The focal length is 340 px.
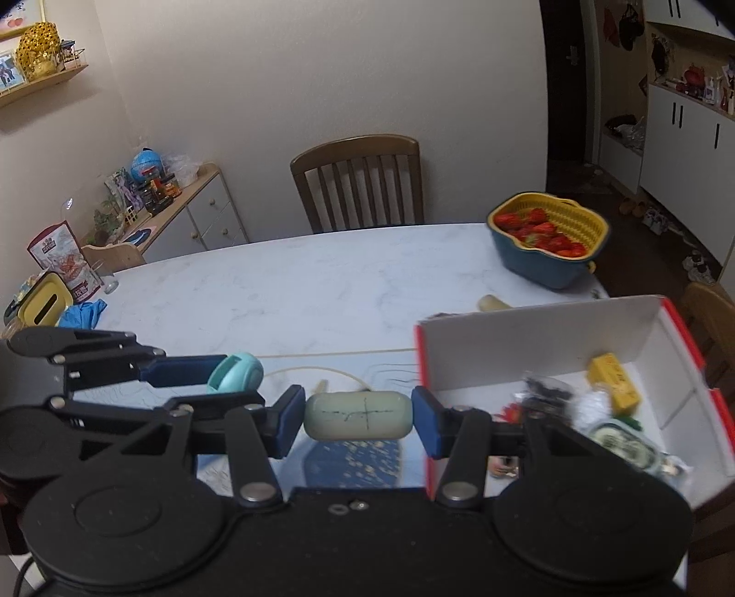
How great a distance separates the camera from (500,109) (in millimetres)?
1000

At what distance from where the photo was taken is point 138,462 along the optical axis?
0.185ft

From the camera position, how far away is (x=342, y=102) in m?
1.038

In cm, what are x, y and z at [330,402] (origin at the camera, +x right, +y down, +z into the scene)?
(-1.3, 3.7, 14.2)

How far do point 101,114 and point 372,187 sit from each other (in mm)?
1157

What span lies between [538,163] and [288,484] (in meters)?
1.352

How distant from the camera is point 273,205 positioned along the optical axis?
133.8 cm

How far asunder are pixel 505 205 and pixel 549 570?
537 millimetres

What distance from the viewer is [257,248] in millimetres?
686

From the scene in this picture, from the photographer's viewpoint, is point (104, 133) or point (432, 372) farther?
point (104, 133)

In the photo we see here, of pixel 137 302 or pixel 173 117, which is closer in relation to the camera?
pixel 137 302

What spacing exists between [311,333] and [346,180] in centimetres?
89.6

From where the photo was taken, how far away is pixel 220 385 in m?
0.170

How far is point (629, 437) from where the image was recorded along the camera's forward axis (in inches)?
8.31

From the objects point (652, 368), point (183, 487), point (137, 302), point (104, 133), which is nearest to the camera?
point (183, 487)

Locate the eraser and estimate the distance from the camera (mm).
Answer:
(357, 414), 138 mm

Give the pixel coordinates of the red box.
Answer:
[680,331]

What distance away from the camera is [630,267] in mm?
1471

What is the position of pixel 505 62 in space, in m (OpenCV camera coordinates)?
(0.500, -0.874, 0.870)
